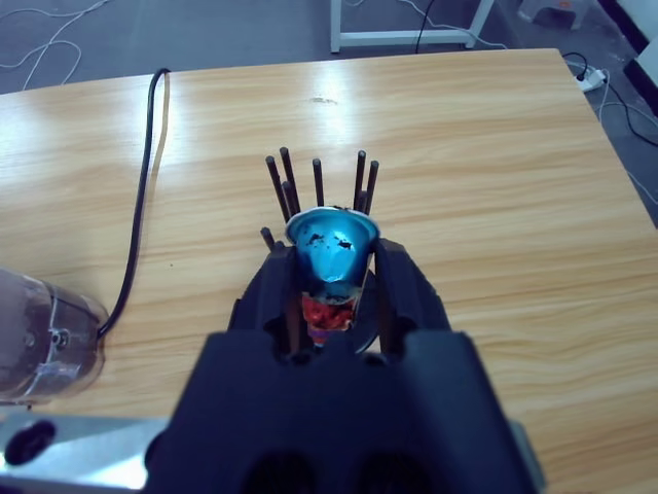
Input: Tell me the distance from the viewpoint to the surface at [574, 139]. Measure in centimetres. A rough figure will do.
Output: The camera is 40 cm from the surface at [574, 139].
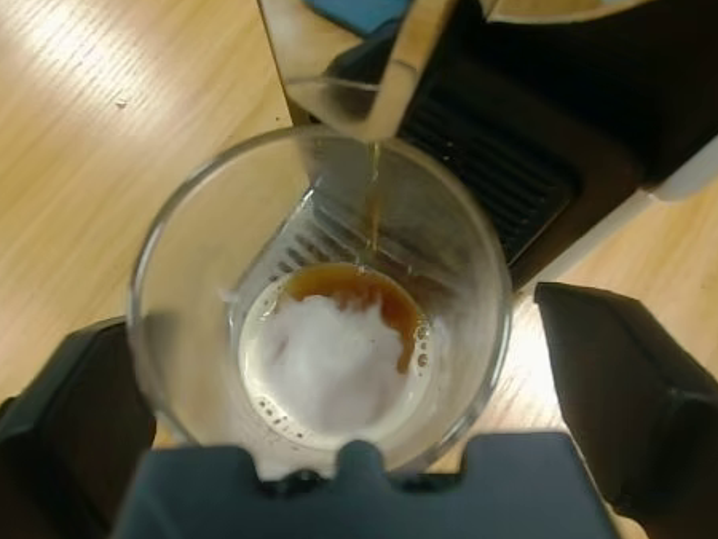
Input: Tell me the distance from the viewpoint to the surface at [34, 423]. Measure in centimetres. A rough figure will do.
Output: The camera is 7 cm from the surface at [34, 423].
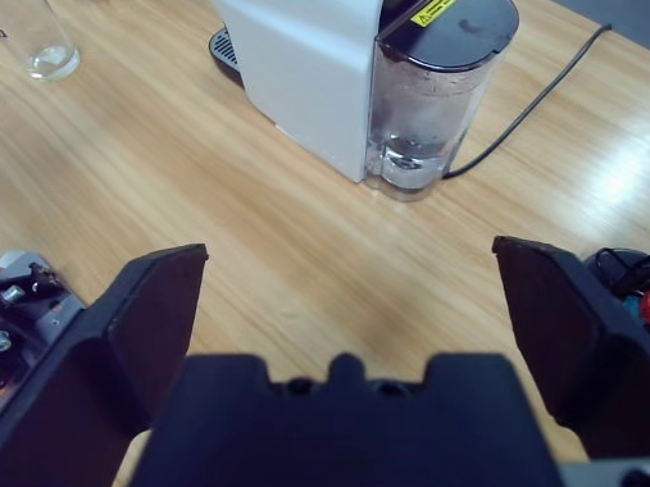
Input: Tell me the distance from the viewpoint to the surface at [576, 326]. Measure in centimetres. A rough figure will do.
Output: The camera is 8 cm from the surface at [576, 326].
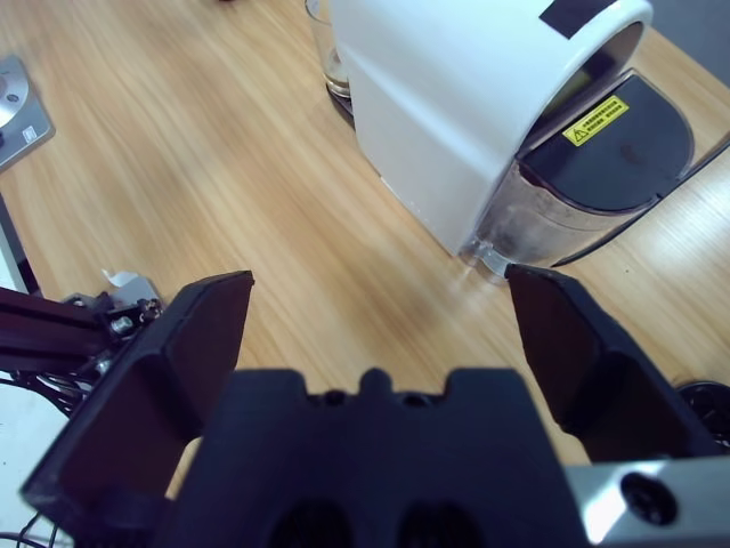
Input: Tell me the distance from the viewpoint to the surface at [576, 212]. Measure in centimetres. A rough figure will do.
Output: The camera is 19 cm from the surface at [576, 212].
